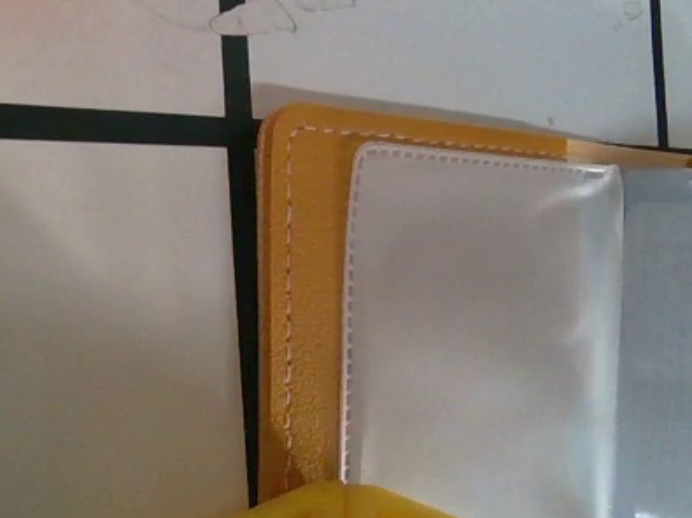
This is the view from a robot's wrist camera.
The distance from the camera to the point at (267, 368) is 9.0 centimeters.
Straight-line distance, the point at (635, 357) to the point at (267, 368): 6.9 centimeters.
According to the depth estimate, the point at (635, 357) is 12.2 centimeters from the camera.
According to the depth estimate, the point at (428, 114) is 11.1 centimeters from the camera.
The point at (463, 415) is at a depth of 10.6 centimeters.
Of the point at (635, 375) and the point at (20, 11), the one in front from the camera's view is the point at (20, 11).
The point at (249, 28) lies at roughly 9.3 centimeters from the camera.
